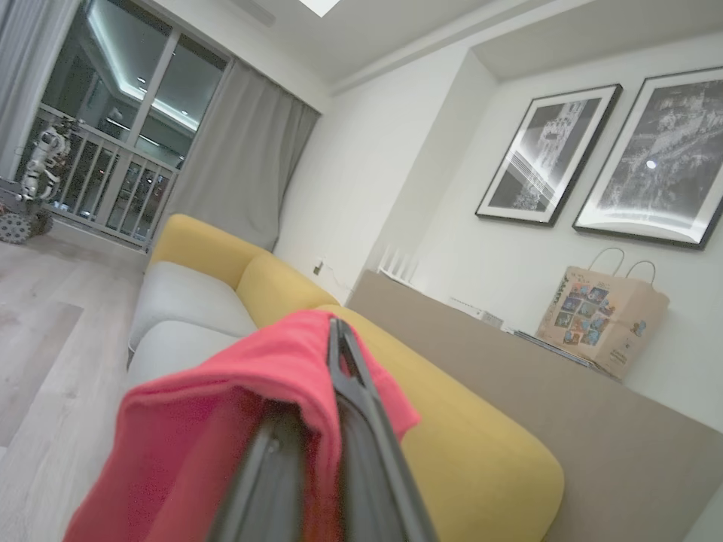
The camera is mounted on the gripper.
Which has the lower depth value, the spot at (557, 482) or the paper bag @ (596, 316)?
The spot at (557, 482).

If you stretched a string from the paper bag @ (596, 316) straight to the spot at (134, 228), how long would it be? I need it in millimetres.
3670 millimetres.

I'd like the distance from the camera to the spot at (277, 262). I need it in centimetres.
252.0 centimetres.

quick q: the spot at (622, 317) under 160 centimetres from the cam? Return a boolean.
True

